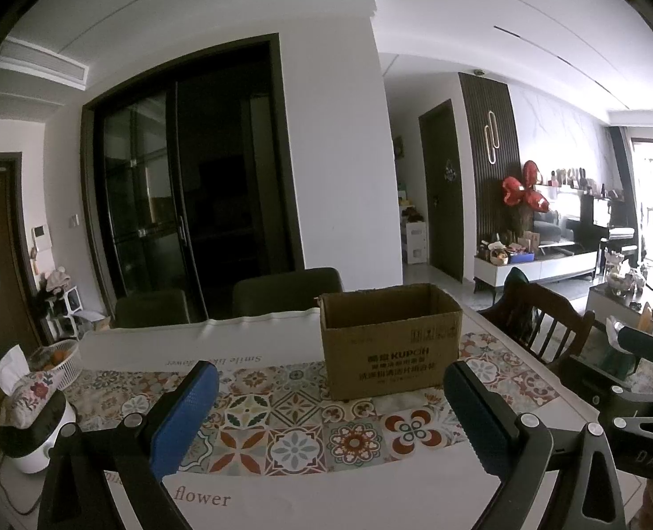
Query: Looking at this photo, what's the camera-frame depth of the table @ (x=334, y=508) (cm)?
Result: Around 23.2 centimetres
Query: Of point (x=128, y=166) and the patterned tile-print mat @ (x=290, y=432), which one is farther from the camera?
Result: Point (x=128, y=166)
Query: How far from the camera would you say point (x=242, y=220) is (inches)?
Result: Around 64.9 inches
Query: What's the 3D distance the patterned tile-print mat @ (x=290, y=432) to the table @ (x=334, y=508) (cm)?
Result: Around 15.7 centimetres
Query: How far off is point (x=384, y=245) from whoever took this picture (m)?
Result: Around 1.608 metres
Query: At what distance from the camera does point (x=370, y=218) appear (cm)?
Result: Around 156.1 centimetres
